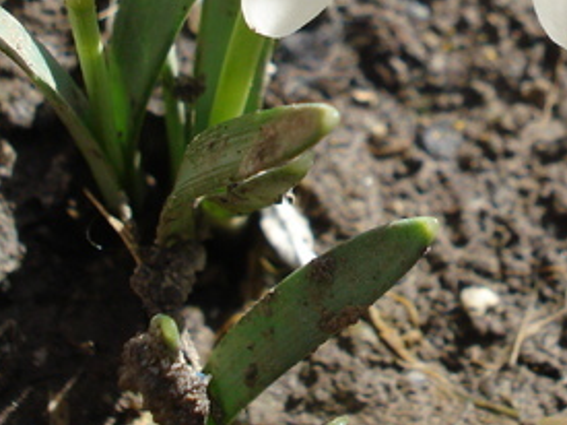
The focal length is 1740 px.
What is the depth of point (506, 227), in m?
0.194
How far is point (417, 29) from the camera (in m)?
0.209
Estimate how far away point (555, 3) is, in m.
0.143
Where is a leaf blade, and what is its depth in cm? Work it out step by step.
Pixel: (310, 312)
Edges: (209, 395), (438, 219)
Span in the image = √((438 − 209)² + (395 − 219)²) = 289 px
True span ≈ 2.5 cm
Depth = focal length × true span / span in the image = 1740 × 2.5 / 289 = 15.1 cm
